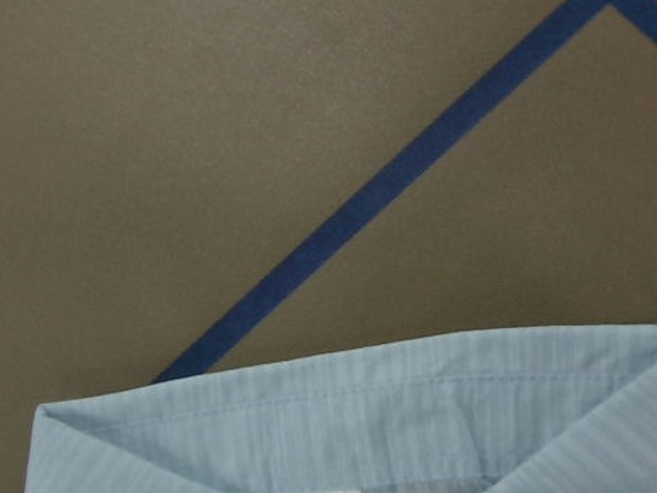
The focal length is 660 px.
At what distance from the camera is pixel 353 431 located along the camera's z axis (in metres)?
0.197

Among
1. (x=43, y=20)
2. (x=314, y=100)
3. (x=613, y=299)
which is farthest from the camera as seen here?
(x=43, y=20)

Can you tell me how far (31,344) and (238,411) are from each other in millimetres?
78

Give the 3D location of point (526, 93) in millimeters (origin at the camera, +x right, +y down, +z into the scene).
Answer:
(62, -48, 212)

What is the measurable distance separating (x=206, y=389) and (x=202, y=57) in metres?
0.114

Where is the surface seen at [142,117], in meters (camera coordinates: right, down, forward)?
(-0.065, -0.045, 0.229)

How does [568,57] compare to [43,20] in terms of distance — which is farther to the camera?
[43,20]

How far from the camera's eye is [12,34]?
0.243 metres

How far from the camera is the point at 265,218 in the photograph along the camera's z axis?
21.7 cm

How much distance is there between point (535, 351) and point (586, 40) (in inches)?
3.86

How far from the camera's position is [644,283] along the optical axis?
0.198 m

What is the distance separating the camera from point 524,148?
0.209 metres

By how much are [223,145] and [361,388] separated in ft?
0.306

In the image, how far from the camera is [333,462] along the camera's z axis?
0.646 feet

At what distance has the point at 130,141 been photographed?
0.229 meters

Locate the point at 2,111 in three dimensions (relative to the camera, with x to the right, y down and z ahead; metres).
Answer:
(-0.120, -0.050, 0.238)

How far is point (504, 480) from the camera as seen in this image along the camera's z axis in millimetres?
188

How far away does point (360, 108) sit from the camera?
0.219 metres

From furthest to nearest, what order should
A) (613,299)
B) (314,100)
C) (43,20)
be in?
(43,20)
(314,100)
(613,299)

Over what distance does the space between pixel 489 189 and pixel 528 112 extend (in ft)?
0.088

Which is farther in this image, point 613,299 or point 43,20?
point 43,20

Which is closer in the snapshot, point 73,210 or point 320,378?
point 320,378

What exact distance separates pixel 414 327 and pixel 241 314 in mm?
56
